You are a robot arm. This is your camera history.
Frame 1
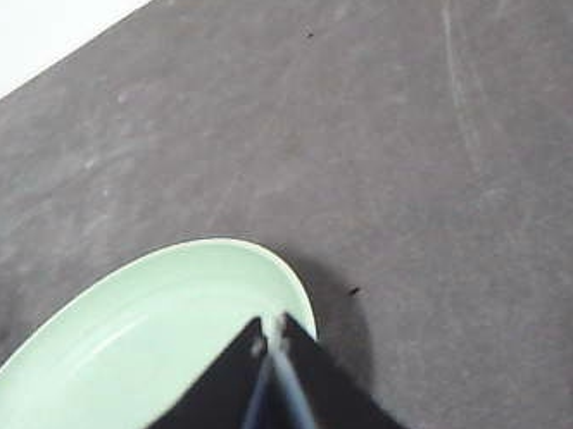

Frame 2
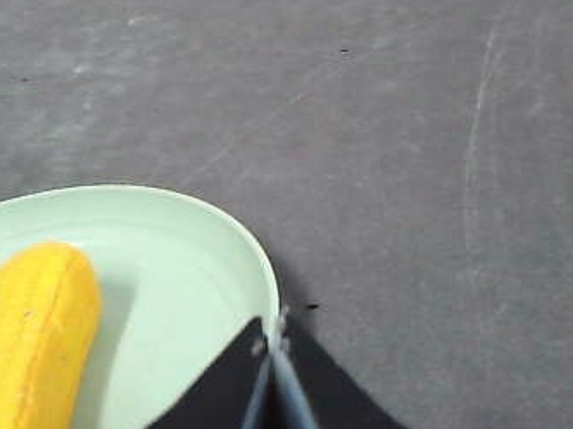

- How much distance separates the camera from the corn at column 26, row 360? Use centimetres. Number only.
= 25.3
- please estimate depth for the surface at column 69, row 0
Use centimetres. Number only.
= 65.9
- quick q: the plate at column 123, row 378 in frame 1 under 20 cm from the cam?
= no
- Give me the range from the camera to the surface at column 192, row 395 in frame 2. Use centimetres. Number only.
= 10.0
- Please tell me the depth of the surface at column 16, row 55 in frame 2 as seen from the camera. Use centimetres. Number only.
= 57.5
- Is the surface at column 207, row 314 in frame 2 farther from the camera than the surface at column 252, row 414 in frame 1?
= yes
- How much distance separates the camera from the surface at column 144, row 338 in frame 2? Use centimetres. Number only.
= 30.5
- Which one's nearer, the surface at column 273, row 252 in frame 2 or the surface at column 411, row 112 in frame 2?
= surface at column 273, row 252 in frame 2
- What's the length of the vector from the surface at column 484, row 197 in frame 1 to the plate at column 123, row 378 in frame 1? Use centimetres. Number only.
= 17.6
